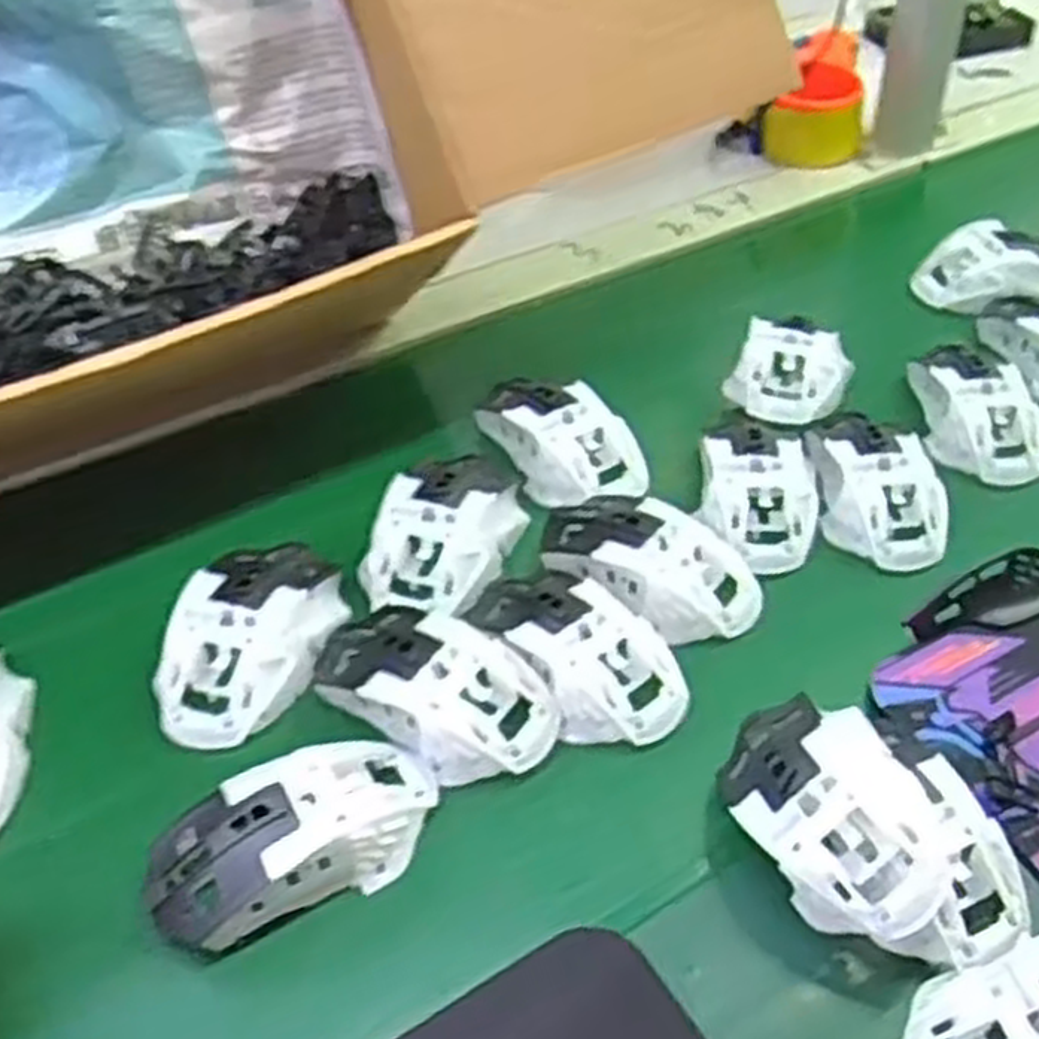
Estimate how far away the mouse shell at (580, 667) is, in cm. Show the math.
Edge pixels: (513, 578), (647, 746)
Actual span ≈ 10.1 cm
Span in pixels = √((647 − 513)² + (746 − 578)²) = 215 px
Focal length ≈ 1150 px
Depth = focal length × actual span ÷ span in pixels = 1150 × 10.1 ÷ 215 = 54.0 cm
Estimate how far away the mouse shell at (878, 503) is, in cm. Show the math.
Edge pixels: (879, 423), (879, 570)
Actual span ≈ 7.9 cm
Span in pixels = 570 − 423 = 147 px
Depth = focal length × actual span ÷ span in pixels = 1150 × 7.9 ÷ 147 = 61.8 cm
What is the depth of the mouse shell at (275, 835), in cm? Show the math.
Edge pixels: (145, 902), (438, 785)
Actual span ≈ 12.8 cm
Span in pixels = √((438 − 145)² + (902 − 785)²) = 315 px
Depth = focal length × actual span ÷ span in pixels = 1150 × 12.8 ÷ 315 = 46.7 cm
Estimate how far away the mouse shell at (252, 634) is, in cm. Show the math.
Edge pixels: (303, 543), (177, 744)
Actual span ≈ 11.2 cm
Span in pixels = √((303 − 177)² + (744 − 543)²) = 237 px
Depth = focal length × actual span ÷ span in pixels = 1150 × 11.2 ÷ 237 = 54.3 cm
